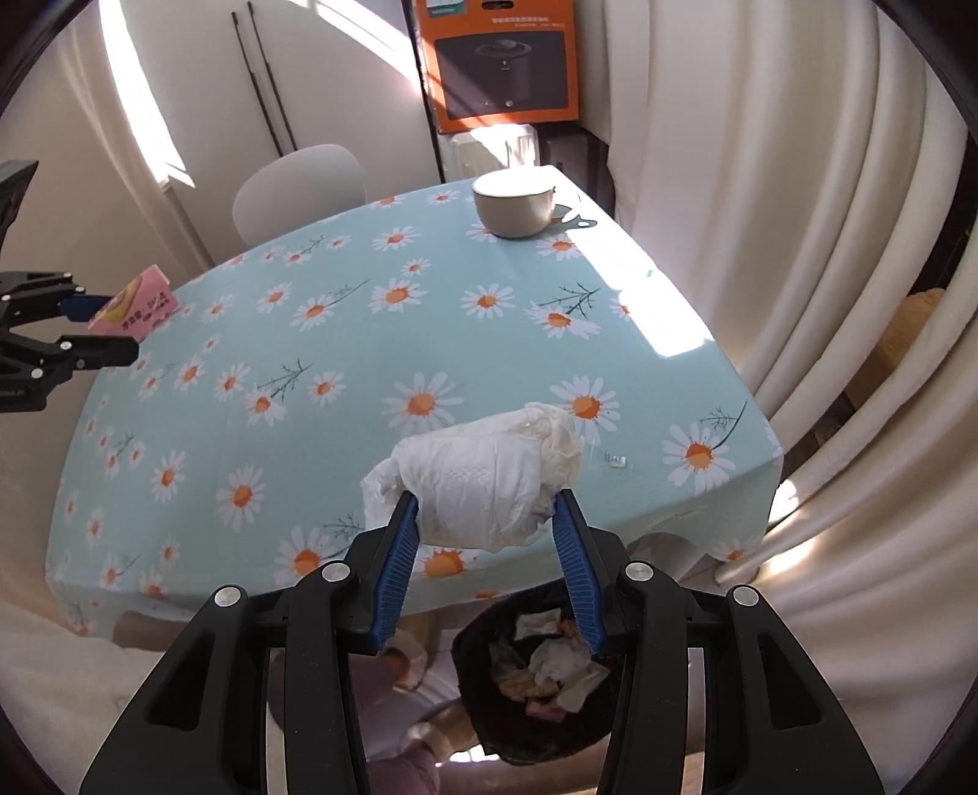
The estimated depth of the white tissue at (487,479) from the camera is 11cm.
In reality, the white tissue at (487,479) is 4cm wide.
